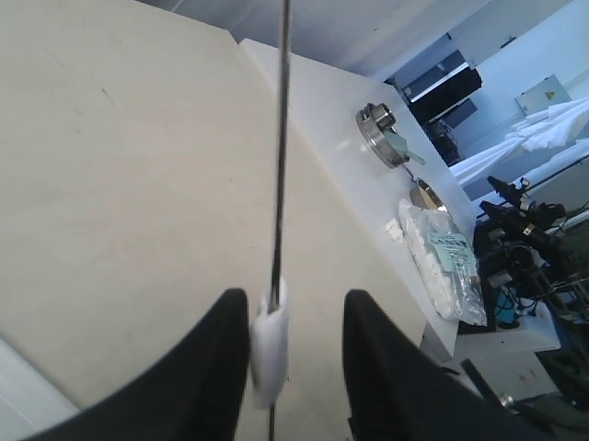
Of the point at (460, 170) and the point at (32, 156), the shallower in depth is the point at (32, 156).
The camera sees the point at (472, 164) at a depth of 3531 mm.
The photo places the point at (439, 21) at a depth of 1960 mm.
